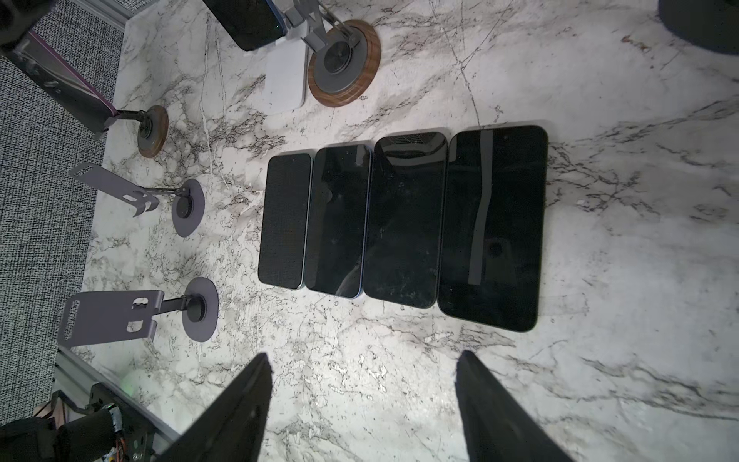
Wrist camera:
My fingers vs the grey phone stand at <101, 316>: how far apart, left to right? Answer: 28.4 cm left
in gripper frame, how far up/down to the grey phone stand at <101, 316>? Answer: 13.1 cm down
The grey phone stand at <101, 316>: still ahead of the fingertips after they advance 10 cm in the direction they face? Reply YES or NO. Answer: YES
